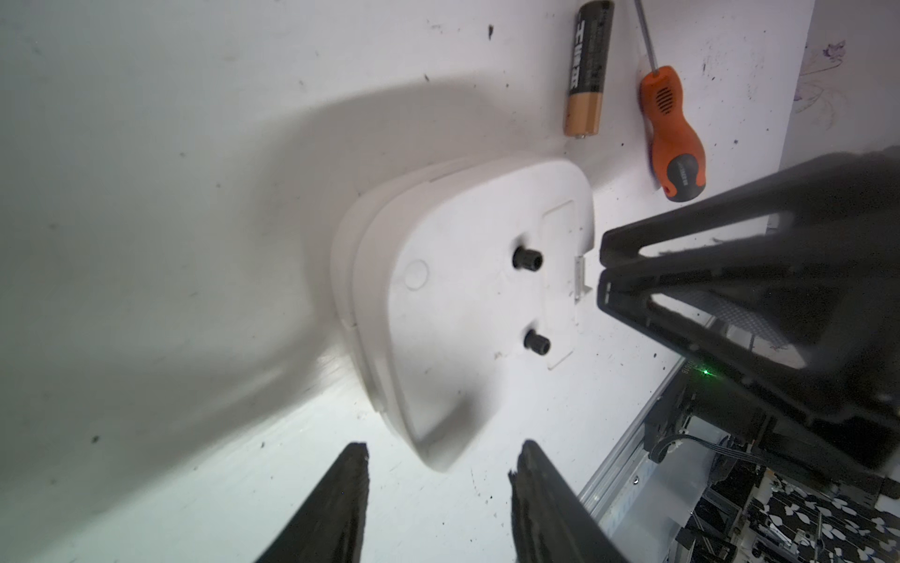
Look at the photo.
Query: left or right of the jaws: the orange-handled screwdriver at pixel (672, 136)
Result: right
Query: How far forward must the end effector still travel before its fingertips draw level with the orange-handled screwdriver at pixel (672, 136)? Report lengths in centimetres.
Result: 13.8
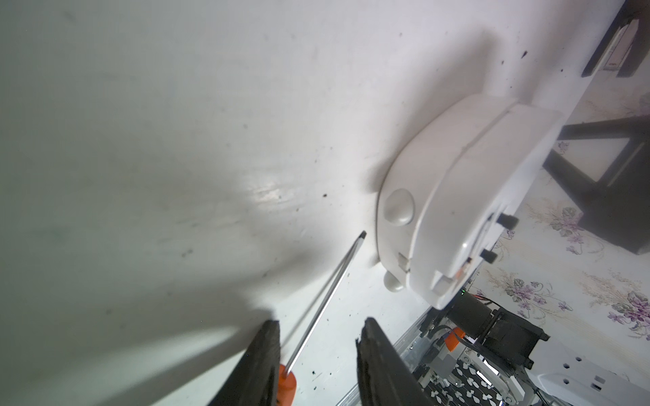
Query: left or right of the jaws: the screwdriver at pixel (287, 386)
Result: left
